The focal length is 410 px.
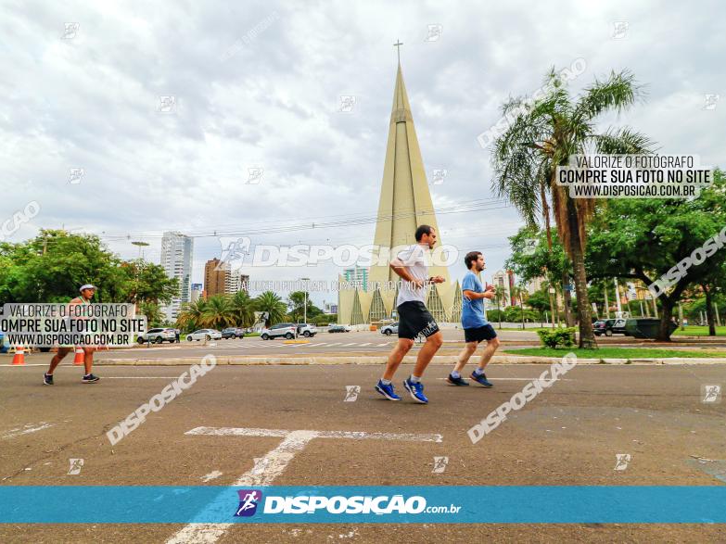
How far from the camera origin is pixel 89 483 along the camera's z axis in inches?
95.3

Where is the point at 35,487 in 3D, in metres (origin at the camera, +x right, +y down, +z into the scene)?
(-1.99, 1.31, 2.38)

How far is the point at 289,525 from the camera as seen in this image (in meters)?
1.92

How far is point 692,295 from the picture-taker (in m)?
32.0

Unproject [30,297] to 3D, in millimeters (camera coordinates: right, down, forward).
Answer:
(-19857, 1560, 23352)

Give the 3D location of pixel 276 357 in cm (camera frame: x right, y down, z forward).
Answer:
(-219, 215, 1013)

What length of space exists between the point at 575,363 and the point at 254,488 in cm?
892

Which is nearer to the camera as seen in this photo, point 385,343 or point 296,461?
point 296,461

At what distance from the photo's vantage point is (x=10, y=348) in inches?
743

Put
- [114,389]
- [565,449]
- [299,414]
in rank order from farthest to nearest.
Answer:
[114,389] → [299,414] → [565,449]

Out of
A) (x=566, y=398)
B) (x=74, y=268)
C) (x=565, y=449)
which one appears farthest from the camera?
(x=74, y=268)

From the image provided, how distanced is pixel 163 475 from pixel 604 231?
2003 centimetres

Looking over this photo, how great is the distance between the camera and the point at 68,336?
22.2 feet

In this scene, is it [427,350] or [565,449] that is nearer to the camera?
[565,449]

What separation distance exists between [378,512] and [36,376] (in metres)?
8.96

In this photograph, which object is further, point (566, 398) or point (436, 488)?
point (566, 398)

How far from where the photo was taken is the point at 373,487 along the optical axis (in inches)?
92.1

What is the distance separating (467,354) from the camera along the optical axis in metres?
6.06

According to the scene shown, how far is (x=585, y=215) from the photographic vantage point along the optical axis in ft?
42.8

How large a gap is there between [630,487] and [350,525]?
5.40ft

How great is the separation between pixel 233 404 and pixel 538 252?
2153cm

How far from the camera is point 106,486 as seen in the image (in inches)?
93.1

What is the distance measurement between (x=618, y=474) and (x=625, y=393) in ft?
11.0
